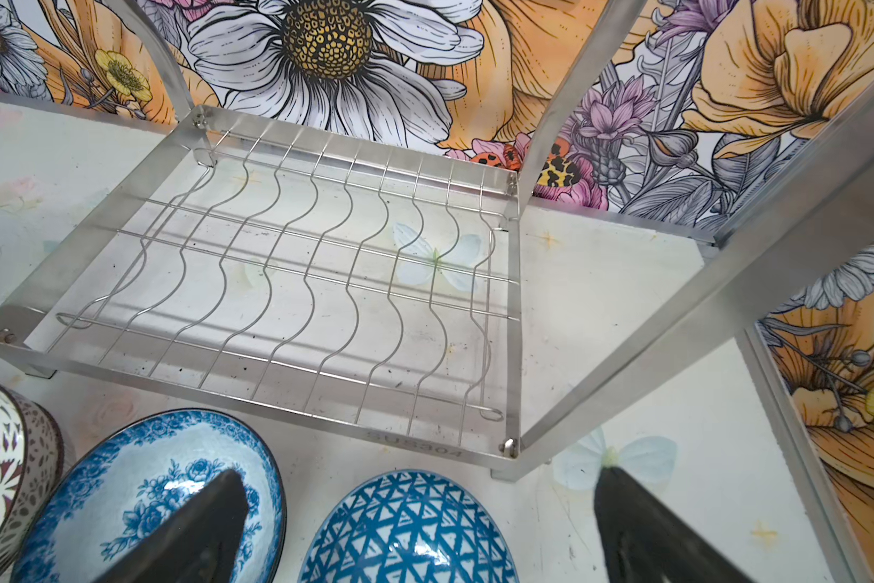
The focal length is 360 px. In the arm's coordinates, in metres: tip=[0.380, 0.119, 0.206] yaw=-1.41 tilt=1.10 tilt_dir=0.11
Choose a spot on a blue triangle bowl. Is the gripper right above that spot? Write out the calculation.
Blue triangle bowl: pixel (412, 533)
Where the gripper would land: (392, 530)
Error right in the picture ≈ 0.011 m
Error up in the picture ≈ -0.001 m
Picture right, in the arm's axes = (cos(yaw), sin(yaw)) = (cos(-1.41), sin(-1.41)) = (0.160, -0.987)
Picture up, in the arm's axes = (-sin(yaw), cos(yaw)) = (0.987, 0.160)
Move = error right × picture right + error up × picture up = 0.011 × (0.160, -0.987) + (-0.001) × (0.987, 0.160) = (0.001, -0.011) m
Goal = tip + move = (0.380, 0.119) + (0.001, -0.011) = (0.381, 0.108) m
Length of the move = √(0.001² + (-0.011)²) = 0.011 m
Lined up (within 0.02 m)? 0.011 < 0.02, so yes
